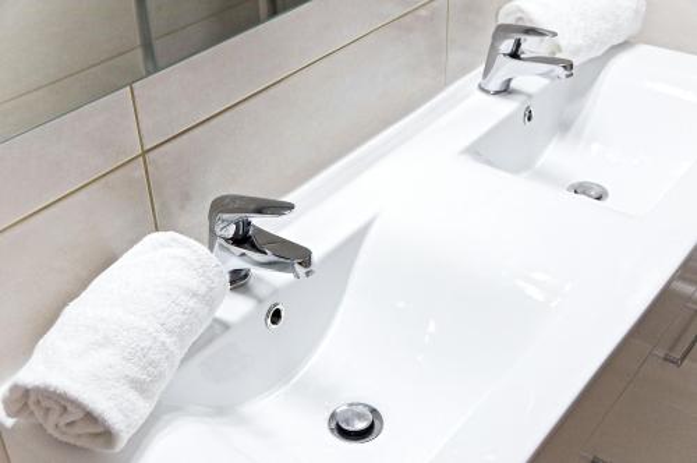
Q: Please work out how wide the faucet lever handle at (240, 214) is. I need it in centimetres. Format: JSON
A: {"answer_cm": 4.9}
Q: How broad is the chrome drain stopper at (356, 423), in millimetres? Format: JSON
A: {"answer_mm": 63}
